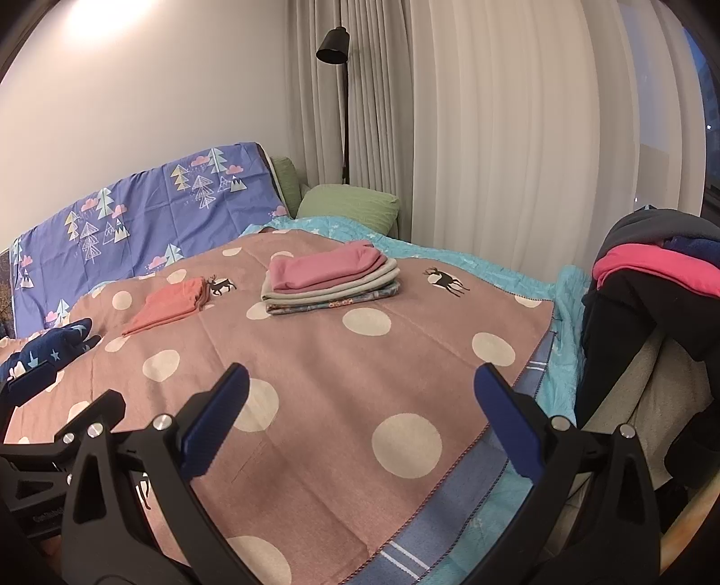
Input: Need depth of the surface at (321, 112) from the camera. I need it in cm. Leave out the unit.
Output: 121
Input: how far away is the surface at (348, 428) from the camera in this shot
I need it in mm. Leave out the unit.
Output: 277
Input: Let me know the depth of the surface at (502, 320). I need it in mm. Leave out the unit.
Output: 415
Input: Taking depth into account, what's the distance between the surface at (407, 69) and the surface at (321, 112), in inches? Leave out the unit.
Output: 22
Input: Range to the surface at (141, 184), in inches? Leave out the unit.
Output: 36
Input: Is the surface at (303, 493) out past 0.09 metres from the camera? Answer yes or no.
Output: yes
